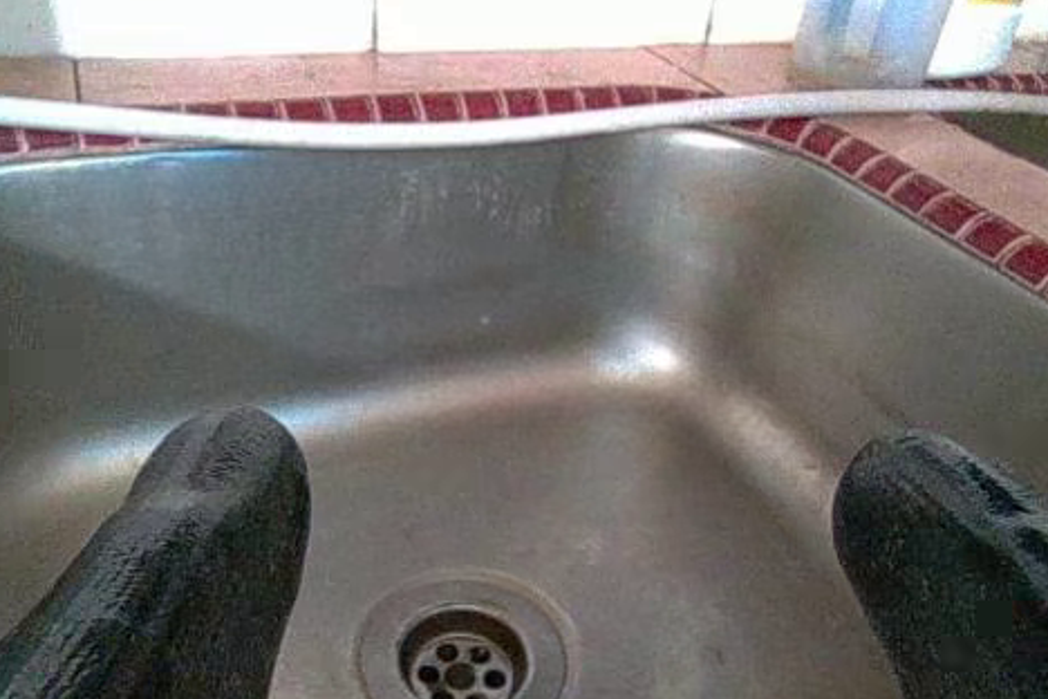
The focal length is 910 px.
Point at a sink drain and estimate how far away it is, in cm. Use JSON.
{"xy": [462, 650], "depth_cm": 35.0}
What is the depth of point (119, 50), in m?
0.375
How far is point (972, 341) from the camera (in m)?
0.336
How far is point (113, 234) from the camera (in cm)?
33.6
